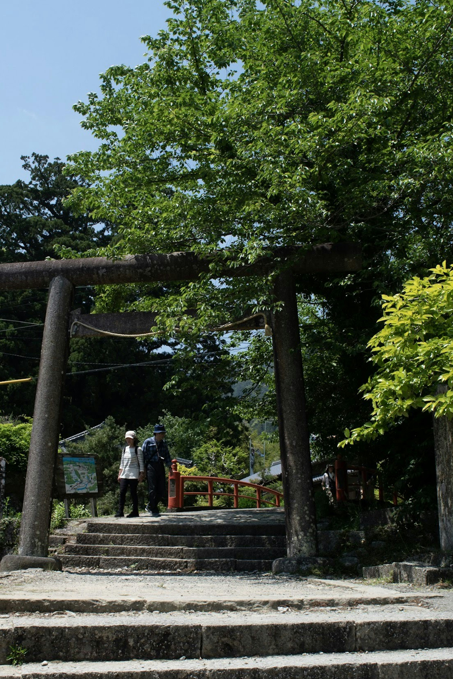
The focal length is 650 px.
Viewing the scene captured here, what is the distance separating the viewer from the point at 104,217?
11270 millimetres

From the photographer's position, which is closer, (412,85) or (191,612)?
(191,612)

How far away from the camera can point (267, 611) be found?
500 centimetres

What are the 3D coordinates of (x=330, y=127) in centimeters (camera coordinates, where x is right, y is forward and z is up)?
(137, 873, 279)

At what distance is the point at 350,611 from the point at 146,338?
24.9ft

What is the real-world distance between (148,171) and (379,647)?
8708 mm

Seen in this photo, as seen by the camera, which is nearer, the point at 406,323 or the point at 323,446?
the point at 406,323

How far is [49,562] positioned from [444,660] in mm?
5872

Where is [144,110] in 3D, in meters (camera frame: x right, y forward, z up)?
(-1.40, 11.30, 3.92)

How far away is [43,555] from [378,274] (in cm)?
639

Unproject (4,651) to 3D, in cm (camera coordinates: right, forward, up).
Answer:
(-135, 390, -189)

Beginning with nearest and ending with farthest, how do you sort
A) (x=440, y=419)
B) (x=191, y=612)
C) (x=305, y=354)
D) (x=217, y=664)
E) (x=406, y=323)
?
(x=217, y=664), (x=191, y=612), (x=406, y=323), (x=440, y=419), (x=305, y=354)

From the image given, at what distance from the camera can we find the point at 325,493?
13908 mm

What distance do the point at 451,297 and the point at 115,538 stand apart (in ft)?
23.3

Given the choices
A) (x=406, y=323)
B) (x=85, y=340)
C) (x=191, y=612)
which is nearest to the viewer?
(x=191, y=612)

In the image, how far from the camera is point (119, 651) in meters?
4.03

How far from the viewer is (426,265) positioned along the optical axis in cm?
917

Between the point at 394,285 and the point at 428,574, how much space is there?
4217 millimetres

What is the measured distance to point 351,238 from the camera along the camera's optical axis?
10626mm

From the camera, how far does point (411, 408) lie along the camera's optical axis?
9200mm

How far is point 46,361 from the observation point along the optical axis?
31.9 ft

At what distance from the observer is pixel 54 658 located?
12.9 feet

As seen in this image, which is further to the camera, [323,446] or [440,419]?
[323,446]
